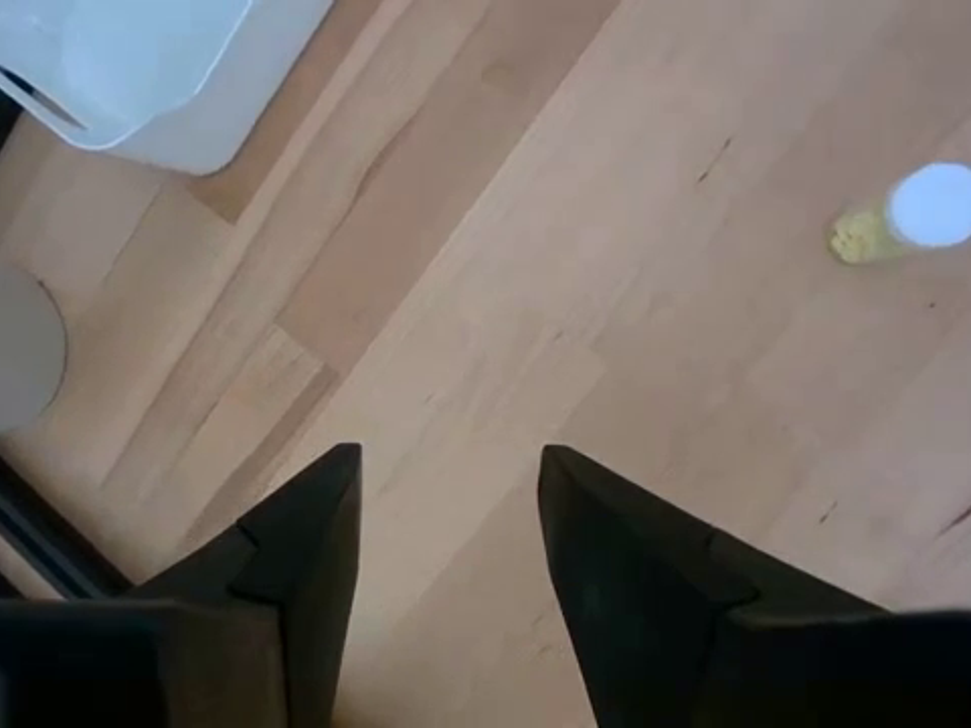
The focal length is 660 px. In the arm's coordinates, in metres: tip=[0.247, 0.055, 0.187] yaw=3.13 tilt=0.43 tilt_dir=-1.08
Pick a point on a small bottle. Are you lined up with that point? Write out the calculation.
Small bottle: pixel (935, 213)
Spot straight below the gripper: (508, 424)
Error right in the picture: about 0.140 m
Error up in the picture: about 0.072 m
Picture right, in the arm's axes = (cos(yaw), sin(yaw)) = (cos(3.13), sin(3.13)) = (-1.000, 0.012)
Picture up, in the arm's axes = (-sin(yaw), cos(yaw)) = (-0.012, -1.000)
Move = error right * picture right + error up * picture up = 0.140 * (-1.000, 0.012) + 0.072 * (-0.012, -1.000) = (-0.141, -0.070) m
New position = tip + move = (0.247, 0.055) + (-0.141, -0.070) = (0.106, -0.015) m
Length of the move = sqrt((-0.141)^2 + (-0.070)^2) = 0.157 m
Lined up (within 0.02 m)? 0.157 >= 0.02, so no
